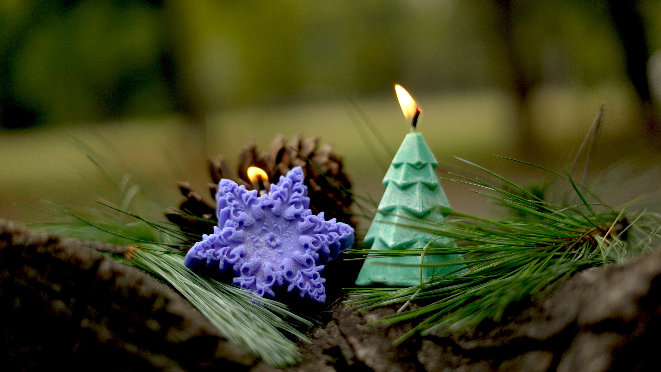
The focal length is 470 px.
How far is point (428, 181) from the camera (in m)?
0.223
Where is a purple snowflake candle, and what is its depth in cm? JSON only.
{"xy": [271, 238], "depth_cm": 21.2}
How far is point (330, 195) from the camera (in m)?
0.256
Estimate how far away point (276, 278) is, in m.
0.203
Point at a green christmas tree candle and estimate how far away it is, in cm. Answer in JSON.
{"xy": [407, 210], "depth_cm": 21.8}
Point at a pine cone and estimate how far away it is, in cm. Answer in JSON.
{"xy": [274, 168], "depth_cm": 25.7}
